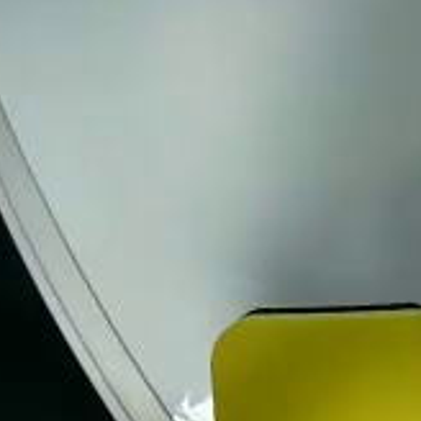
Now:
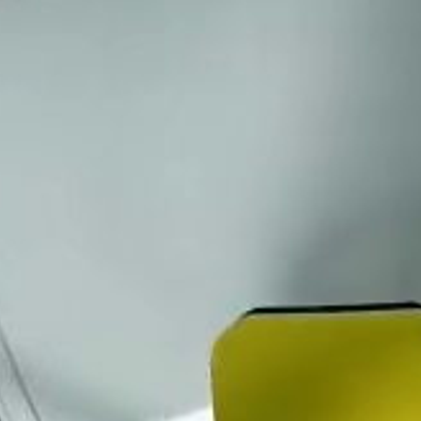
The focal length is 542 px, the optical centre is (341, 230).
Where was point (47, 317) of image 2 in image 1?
[23, 21]
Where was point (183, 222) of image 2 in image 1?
out of view
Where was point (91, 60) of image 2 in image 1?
out of view
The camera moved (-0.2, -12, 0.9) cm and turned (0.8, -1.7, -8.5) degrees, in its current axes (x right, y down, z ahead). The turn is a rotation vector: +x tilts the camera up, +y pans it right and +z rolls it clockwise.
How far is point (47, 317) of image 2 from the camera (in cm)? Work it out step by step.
Same point in image 1: (23, 21)
Lens distortion: too large to triangulate
Estimated depth: about 16.0 cm
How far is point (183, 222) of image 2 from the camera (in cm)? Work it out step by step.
Same point in image 1: out of view, so can't triangulate
Estimated depth: about 16.1 cm
